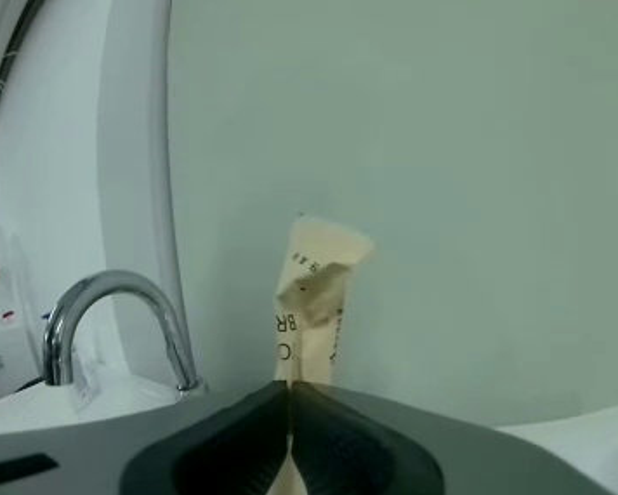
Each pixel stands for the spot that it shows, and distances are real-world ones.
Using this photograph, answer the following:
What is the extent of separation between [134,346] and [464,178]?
639mm

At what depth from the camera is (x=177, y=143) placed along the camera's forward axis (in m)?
0.515

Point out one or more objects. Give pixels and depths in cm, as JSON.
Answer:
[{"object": "toothbrush", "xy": [309, 301], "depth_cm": 11.3}]

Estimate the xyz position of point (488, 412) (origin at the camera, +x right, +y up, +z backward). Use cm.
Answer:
(28.3, -25.4, -32.3)

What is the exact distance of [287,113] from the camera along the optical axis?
1.361ft

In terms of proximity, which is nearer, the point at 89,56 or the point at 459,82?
the point at 459,82

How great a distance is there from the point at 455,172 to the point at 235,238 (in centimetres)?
37.6

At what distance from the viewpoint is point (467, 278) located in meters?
0.334

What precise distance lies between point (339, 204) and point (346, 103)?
15.9 centimetres

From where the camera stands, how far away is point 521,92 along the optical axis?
0.283 metres

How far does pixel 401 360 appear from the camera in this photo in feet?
1.225

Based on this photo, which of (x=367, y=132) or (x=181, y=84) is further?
(x=181, y=84)

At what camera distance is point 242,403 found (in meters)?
0.088

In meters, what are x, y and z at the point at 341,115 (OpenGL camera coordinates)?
(0.051, 0.205, -0.383)

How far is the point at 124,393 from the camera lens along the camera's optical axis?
0.386 meters

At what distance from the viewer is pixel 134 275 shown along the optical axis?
0.220 m

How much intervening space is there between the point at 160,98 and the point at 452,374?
2.668 ft

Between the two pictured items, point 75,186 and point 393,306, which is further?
point 75,186
